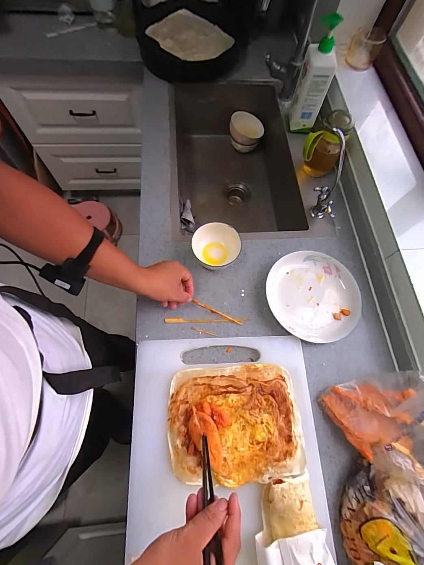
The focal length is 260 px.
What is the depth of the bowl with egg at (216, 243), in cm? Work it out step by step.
Edges: (191, 245), (241, 245)
Real size ~ 12.2 cm
Apparent size = 241 - 191 = 50 px
Distance from the camera = focal length * real size / apparent size = 260 * 12.2 / 50 = 63.4 cm
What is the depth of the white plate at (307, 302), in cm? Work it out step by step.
Edges: (266, 296), (361, 296)
Real size ~ 22.5 cm
Apparent size = 361 - 266 = 95 px
Distance from the camera = focal length * real size / apparent size = 260 * 22.5 / 95 = 61.6 cm
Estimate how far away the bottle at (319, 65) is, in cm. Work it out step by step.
Edges: (335, 12), (299, 132)
Real size ~ 33.4 cm
Apparent size = sqrt((335 - 299)**2 + (132 - 12)**2) = 125 px
Distance from the camera = focal length * real size / apparent size = 260 * 33.4 / 125 = 69.5 cm
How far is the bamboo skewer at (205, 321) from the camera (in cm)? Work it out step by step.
Edges: (164, 319), (246, 321)
Real size ~ 18.9 cm
Apparent size = sqrt((246 - 164)**2 + (321 - 319)**2) = 82 px
Distance from the camera = focal length * real size / apparent size = 260 * 18.9 / 82 = 59.9 cm
